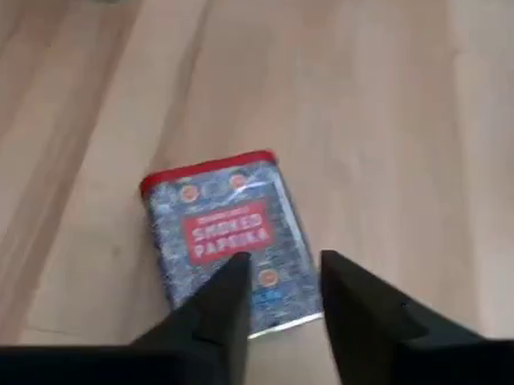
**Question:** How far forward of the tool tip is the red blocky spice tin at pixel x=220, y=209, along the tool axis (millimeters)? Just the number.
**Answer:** 55

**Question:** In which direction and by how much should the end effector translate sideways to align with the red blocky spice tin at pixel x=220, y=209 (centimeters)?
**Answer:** 2.3 to the left

